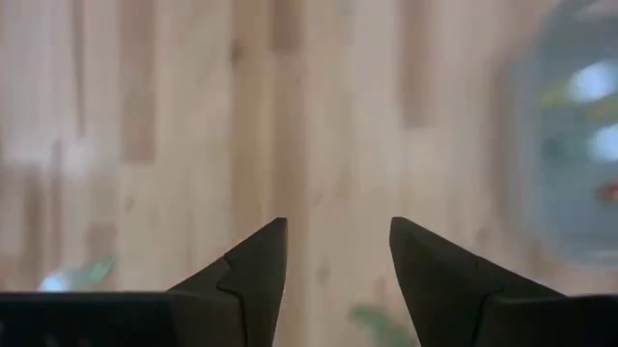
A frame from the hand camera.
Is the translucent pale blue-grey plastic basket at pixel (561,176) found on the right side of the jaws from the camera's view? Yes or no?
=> Yes
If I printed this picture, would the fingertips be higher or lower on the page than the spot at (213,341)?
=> Higher
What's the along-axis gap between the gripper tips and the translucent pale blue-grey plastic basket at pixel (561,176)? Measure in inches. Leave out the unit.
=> 7.1
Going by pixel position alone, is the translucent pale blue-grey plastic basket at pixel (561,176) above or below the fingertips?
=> Above
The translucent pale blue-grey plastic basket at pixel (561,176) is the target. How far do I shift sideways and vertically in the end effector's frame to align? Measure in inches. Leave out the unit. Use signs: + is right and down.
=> [9.0, 1.9]
